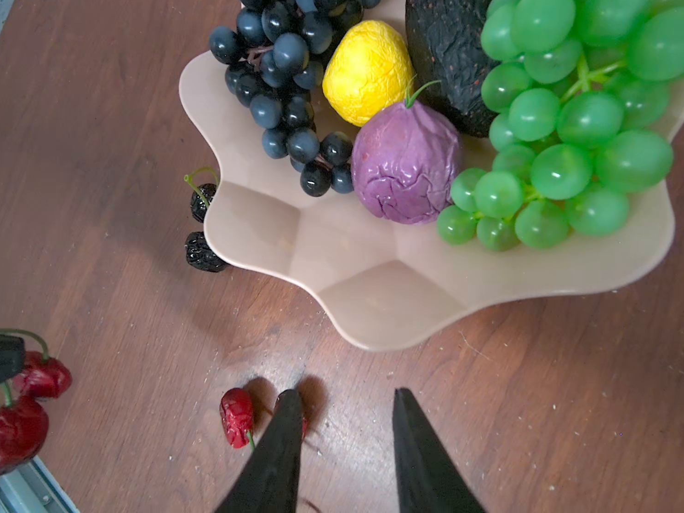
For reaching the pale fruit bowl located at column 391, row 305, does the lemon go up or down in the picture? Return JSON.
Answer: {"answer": "down"}
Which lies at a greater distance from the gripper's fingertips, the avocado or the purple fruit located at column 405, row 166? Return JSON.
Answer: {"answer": "avocado"}
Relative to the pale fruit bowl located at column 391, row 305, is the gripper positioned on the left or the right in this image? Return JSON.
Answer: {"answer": "left"}
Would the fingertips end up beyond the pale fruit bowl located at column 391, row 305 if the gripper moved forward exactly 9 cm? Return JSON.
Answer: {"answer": true}
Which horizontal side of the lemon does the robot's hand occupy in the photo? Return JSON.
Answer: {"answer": "left"}
